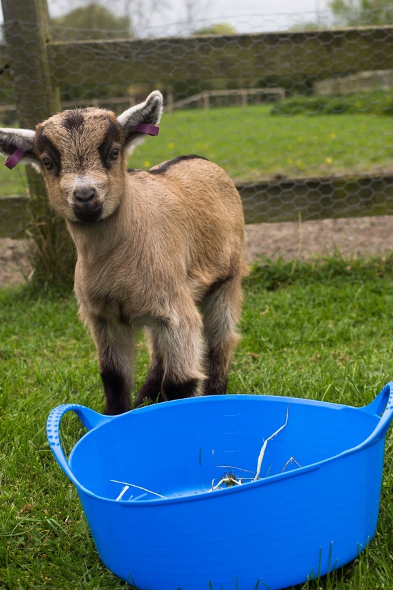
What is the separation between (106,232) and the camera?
3081 mm

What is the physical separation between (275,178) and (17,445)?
3.38 metres

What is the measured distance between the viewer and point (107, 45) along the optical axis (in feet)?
17.2

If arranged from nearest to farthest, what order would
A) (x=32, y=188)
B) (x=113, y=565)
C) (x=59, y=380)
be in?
(x=113, y=565), (x=59, y=380), (x=32, y=188)

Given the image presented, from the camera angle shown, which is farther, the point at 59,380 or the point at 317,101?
the point at 317,101

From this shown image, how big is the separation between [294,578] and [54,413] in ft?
3.03

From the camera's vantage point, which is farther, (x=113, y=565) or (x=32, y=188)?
(x=32, y=188)

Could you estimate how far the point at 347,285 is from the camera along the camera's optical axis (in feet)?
17.1

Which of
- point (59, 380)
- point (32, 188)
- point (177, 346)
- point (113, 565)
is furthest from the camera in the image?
point (32, 188)

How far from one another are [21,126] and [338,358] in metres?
3.01

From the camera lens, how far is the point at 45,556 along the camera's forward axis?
240cm

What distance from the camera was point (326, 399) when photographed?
3391mm

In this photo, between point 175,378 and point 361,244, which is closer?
point 175,378

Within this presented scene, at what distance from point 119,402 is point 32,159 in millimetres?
1225

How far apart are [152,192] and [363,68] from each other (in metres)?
2.87

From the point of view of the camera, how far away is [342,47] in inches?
210

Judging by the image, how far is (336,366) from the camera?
387cm

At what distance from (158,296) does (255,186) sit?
269 centimetres

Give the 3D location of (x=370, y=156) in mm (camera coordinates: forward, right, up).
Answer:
(9285, 2353, 1869)

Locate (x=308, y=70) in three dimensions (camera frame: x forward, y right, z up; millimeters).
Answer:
(5401, 880, 1765)

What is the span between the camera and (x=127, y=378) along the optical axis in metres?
3.34

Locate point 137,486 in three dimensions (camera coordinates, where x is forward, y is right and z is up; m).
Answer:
(2.59, -0.22, -0.73)

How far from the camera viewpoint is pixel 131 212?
123 inches
